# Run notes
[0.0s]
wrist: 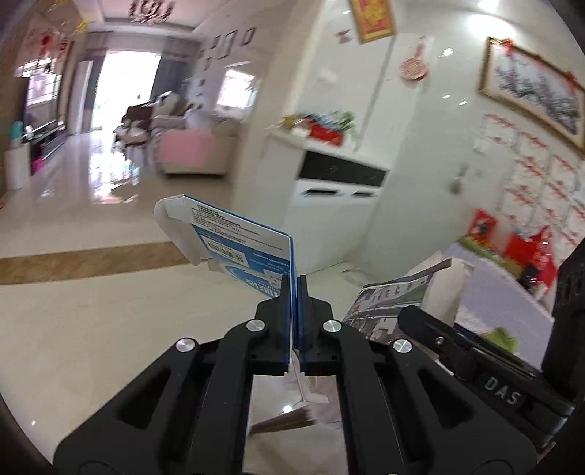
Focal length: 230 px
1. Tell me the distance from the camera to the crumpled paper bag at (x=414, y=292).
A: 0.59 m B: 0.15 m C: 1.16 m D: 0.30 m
B: 0.15 m
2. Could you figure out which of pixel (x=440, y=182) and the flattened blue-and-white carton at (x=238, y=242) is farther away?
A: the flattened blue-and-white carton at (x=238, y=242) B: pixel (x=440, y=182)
B: pixel (x=440, y=182)
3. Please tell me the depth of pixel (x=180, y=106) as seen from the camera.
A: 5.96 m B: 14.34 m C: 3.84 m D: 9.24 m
C: 3.84 m
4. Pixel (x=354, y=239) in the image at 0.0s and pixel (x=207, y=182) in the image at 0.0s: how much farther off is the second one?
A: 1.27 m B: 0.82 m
B: 0.82 m
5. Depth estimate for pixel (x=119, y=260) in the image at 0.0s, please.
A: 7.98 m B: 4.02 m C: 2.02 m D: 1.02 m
D: 1.02 m
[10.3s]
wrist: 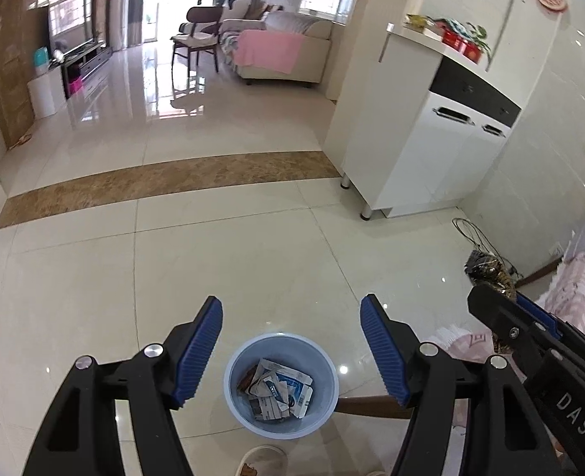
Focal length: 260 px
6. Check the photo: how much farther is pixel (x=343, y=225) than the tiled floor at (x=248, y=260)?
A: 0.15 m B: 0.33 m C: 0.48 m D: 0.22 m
D: 0.22 m
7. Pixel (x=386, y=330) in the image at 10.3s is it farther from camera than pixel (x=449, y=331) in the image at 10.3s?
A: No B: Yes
A: No
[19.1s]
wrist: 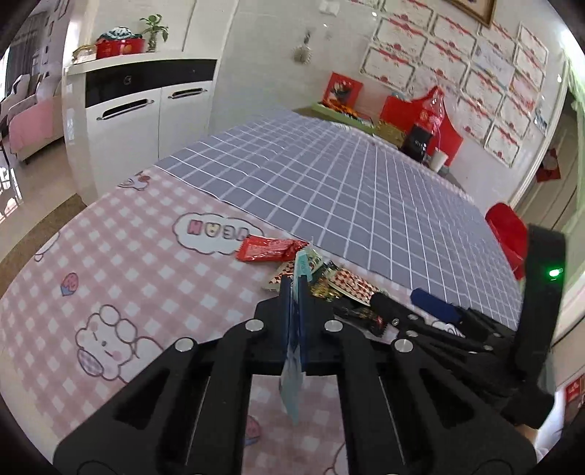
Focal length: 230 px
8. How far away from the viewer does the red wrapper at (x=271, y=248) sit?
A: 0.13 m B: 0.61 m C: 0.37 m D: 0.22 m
D: 0.22 m
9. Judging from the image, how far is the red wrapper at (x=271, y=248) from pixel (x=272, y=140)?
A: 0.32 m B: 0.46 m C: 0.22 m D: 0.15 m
A: 0.32 m
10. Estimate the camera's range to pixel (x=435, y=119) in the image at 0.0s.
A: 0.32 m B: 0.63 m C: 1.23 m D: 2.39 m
C: 1.23 m
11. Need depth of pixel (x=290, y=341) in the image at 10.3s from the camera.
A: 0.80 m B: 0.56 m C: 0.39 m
B: 0.56 m
